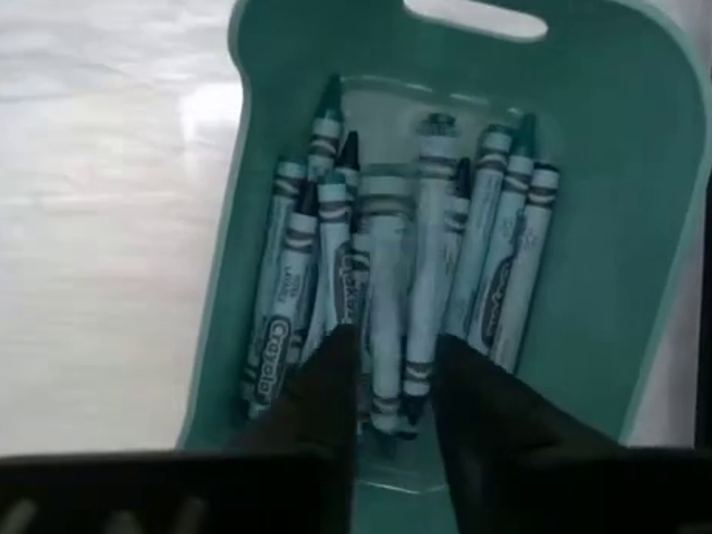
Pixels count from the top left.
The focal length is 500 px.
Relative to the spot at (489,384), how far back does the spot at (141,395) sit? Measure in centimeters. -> 9.5 centimetres
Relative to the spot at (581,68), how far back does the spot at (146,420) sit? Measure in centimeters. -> 5.3 centimetres
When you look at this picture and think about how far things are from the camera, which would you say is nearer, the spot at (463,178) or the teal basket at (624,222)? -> the teal basket at (624,222)
